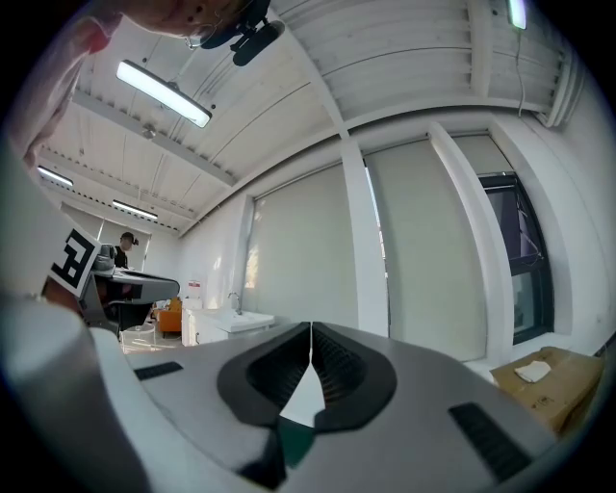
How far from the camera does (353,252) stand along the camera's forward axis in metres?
1.275

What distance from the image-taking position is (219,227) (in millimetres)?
2415

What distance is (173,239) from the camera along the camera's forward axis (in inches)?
154.65

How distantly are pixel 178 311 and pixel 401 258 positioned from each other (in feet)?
12.309

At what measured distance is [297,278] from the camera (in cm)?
149.9

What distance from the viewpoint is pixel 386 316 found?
0.891 meters

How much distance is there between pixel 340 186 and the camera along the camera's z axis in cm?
152.6

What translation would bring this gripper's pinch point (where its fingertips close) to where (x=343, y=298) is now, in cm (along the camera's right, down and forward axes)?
(29.4, 35.8, 111.1)

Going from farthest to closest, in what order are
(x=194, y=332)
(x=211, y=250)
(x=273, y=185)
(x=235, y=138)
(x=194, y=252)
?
(x=194, y=252) → (x=211, y=250) → (x=273, y=185) → (x=235, y=138) → (x=194, y=332)

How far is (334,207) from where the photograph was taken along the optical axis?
149.5 centimetres

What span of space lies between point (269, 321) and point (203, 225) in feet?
9.812

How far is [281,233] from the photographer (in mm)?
1786

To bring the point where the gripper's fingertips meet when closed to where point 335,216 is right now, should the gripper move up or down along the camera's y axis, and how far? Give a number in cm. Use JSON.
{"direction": "up", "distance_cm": 40.4}

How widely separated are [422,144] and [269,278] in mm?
2314

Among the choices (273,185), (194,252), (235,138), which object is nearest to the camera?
(235,138)

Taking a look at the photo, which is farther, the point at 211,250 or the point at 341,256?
the point at 211,250

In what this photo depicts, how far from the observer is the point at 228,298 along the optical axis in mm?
1576

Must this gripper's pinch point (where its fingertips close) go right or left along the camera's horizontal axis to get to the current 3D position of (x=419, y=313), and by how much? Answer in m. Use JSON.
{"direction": "right", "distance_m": 0.819}

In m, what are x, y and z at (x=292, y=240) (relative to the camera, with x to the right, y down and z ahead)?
(-0.205, -0.117, 1.669)

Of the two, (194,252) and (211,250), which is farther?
(194,252)

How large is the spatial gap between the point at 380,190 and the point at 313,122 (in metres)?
1.129

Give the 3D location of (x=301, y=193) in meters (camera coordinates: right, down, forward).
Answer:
(-0.105, -0.733, 1.794)

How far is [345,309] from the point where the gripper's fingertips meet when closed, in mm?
1206

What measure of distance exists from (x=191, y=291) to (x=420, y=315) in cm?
307.9

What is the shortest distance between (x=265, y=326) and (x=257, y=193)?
196.2 cm

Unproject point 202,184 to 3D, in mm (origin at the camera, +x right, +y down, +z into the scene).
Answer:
(-2010, -1240, 2246)
